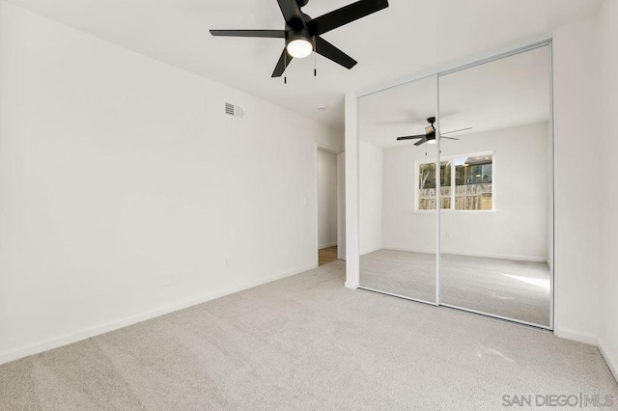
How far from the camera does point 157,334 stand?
2.31 meters

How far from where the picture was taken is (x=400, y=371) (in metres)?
1.75

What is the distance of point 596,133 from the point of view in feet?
6.72

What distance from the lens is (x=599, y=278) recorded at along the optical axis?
2.05 meters

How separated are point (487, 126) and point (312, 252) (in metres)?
3.12

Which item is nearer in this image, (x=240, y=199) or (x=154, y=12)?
(x=154, y=12)

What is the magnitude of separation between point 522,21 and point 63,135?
3.93 meters

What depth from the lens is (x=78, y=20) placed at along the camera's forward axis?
2145 mm

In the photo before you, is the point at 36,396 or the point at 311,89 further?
the point at 311,89

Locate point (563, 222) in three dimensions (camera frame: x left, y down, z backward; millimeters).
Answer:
(-2144, 142, -2189)

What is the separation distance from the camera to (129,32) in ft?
7.50

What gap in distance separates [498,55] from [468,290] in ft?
8.42

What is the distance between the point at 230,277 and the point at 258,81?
250 cm

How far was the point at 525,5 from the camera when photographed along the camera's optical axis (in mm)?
1968

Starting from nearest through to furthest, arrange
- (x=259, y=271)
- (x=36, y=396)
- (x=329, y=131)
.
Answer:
(x=36, y=396) < (x=259, y=271) < (x=329, y=131)

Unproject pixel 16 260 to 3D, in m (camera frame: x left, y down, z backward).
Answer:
(2.22, 0.42, -1.98)

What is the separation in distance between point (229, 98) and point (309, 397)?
10.7ft

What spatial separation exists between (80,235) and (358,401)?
2537 millimetres

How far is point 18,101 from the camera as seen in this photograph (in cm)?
199

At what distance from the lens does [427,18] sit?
2.11 meters

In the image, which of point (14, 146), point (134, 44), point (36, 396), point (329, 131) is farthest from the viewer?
point (329, 131)

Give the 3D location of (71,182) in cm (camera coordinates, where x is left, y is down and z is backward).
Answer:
(201, -19, -221)

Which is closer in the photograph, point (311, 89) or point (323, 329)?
point (323, 329)
